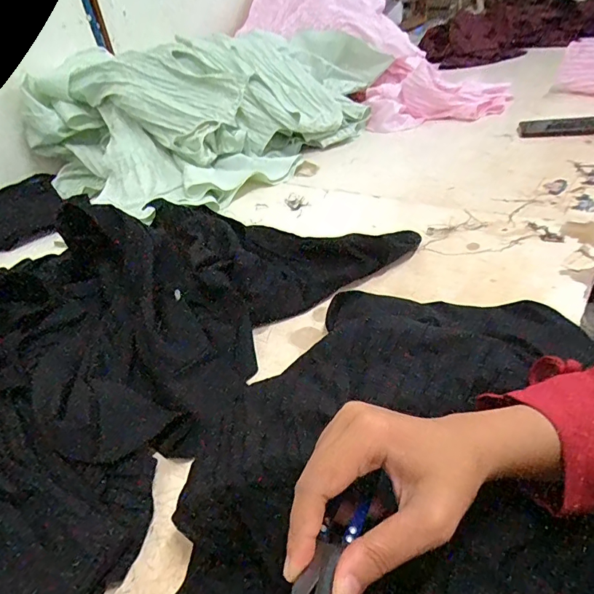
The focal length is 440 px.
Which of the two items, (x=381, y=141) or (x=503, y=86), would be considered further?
(x=503, y=86)

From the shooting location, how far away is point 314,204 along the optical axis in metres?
0.813

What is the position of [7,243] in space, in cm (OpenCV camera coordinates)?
(-57.5, -10.6, 88.3)

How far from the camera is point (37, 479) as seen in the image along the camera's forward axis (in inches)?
14.46

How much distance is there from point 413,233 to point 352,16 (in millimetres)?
973

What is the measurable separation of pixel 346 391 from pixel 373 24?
1.297 metres

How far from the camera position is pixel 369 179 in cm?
86.7

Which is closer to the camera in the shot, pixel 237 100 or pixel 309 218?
pixel 309 218

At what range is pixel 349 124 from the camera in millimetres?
1087

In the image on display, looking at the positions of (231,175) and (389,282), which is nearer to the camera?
(389,282)

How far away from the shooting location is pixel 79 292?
1.780 ft

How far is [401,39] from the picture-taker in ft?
4.212

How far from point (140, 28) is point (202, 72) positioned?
1.357 ft

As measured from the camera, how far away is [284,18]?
4.530ft

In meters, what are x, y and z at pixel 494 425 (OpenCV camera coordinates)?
(0.116, 0.076, 0.262)

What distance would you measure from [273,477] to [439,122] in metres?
1.059

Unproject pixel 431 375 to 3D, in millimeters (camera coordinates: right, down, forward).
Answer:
(122, 72, 404)

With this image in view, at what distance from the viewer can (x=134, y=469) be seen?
0.394m

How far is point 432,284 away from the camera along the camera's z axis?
580 millimetres

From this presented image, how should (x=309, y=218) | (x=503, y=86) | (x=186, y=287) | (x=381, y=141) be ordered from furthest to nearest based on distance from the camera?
(x=503, y=86), (x=381, y=141), (x=309, y=218), (x=186, y=287)

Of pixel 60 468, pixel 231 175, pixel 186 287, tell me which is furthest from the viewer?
pixel 231 175

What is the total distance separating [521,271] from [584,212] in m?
0.189

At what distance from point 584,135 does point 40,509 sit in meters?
1.080
